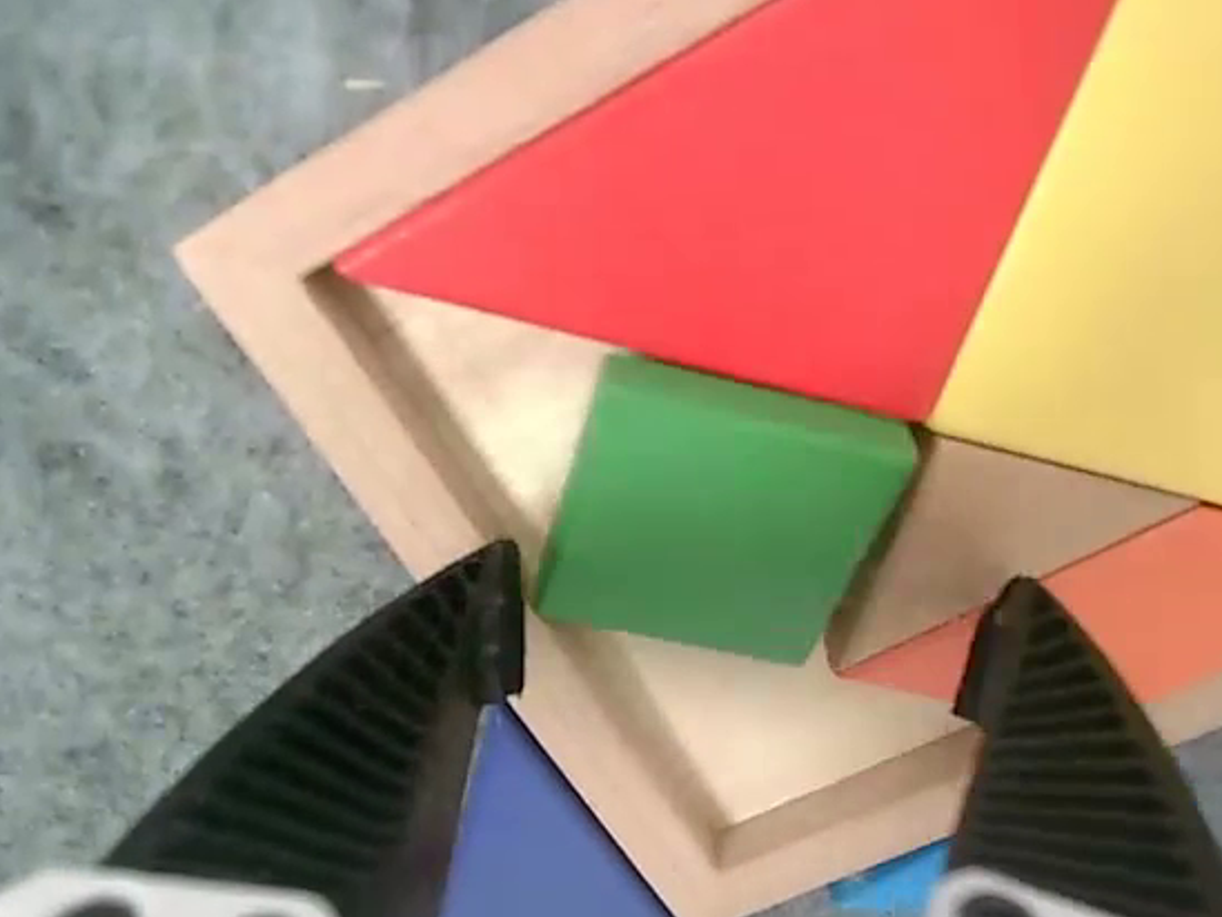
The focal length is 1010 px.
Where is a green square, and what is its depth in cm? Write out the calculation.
Position in the image: (726, 508)
Opposite edges: (567, 481), (870, 555)
Size in the image = √((870 − 567)² + (555 − 481)²) = 312 px
Real size ≈ 3.9 cm
Distance from the camera = focal length × real size / size in the image = 1010 × 3.9 / 312 = 12.6 cm
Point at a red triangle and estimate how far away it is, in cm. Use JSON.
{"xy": [771, 221], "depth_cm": 11.1}
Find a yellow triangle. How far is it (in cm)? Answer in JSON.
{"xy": [1149, 263], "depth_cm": 11.3}
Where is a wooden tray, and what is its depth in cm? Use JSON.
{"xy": [437, 174], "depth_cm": 11.0}
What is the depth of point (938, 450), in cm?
12.2
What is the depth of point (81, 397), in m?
0.128
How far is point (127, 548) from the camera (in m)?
0.137
